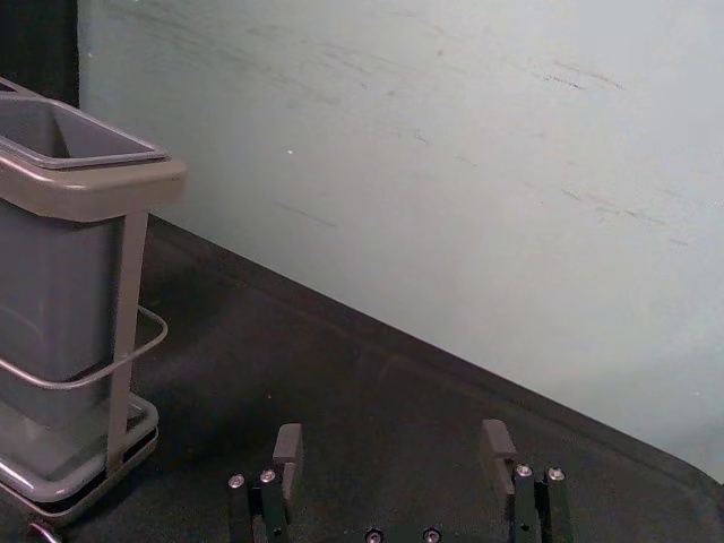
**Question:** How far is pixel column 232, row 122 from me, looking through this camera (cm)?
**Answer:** Roughly 74.8cm.

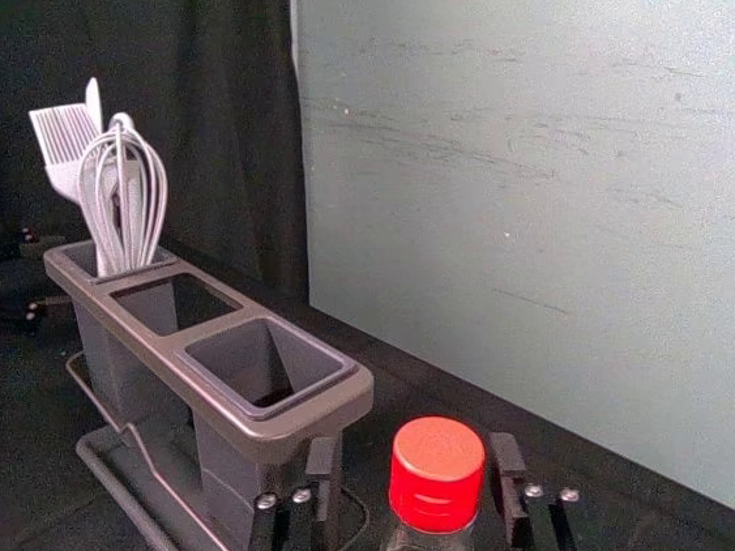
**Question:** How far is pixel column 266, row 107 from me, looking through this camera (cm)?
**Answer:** Roughly 92.0cm.

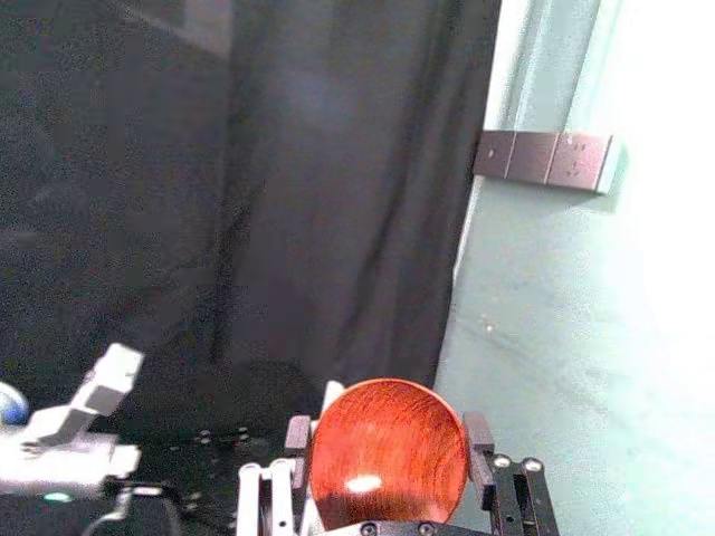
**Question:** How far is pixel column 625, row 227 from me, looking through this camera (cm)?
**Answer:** Roughly 68.0cm.

